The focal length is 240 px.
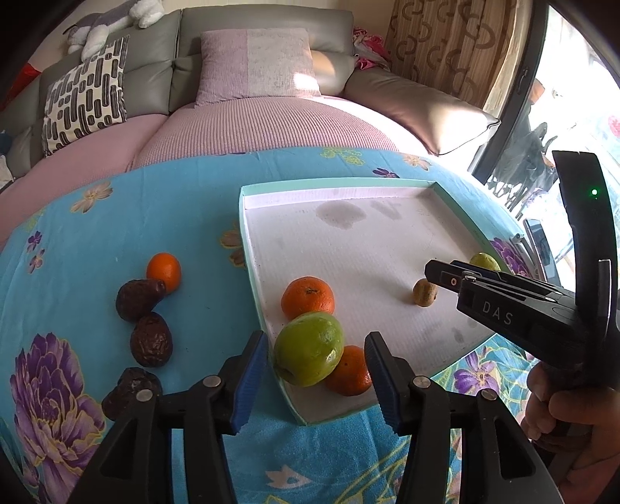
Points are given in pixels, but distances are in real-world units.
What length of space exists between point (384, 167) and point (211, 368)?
39.4cm

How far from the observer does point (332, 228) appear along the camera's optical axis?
0.847ft

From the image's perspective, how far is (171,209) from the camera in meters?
0.246

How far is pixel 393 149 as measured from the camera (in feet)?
1.649

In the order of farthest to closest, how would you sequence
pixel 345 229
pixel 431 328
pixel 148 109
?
pixel 148 109 > pixel 345 229 > pixel 431 328

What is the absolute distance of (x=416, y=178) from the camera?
380 millimetres

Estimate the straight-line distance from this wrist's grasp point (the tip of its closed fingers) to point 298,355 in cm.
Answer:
1.6

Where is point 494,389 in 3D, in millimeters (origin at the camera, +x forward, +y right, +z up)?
(167, 181, -116)

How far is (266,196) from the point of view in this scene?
254 millimetres

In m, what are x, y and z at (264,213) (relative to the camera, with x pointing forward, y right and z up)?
(0.257, -0.056, 0.068)

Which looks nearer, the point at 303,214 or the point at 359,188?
the point at 303,214

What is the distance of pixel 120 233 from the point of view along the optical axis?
0.698 feet

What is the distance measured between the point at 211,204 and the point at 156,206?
0.259ft

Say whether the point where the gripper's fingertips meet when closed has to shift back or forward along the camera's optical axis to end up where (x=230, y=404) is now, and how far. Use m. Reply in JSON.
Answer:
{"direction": "back", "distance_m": 0.063}

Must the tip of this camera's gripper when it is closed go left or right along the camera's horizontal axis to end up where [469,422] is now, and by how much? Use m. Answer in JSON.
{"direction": "right", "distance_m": 0.055}

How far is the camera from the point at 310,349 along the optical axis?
12.0cm

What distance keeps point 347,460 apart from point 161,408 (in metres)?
0.131

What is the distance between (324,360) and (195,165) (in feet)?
1.107

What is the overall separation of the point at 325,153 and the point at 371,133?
8.32 inches

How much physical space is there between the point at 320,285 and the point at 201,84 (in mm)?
773

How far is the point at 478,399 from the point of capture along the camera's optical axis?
0.060m

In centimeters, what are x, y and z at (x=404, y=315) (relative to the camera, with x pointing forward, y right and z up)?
(20.6, 8.3, -3.8)

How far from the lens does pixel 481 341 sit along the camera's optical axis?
19.9 cm

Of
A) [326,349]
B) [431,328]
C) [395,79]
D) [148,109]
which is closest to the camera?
[326,349]

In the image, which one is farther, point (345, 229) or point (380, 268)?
point (345, 229)

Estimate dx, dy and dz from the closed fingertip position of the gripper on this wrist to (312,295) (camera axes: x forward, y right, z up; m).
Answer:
(0.036, -0.001, 0.019)
